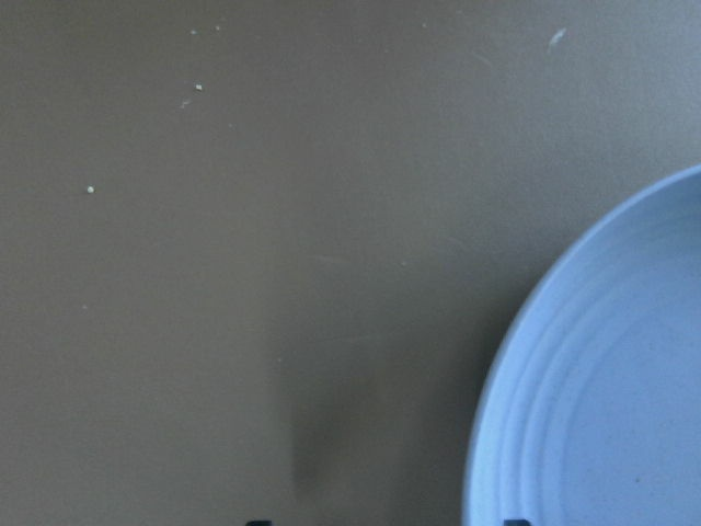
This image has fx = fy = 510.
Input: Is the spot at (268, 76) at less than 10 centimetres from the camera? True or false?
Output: False.
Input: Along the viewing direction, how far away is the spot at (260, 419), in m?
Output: 0.169
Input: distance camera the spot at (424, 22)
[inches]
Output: 7.3
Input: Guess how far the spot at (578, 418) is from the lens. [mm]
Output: 179
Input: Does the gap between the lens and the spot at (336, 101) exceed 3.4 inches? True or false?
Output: True.
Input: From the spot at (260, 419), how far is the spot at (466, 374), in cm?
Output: 7.3
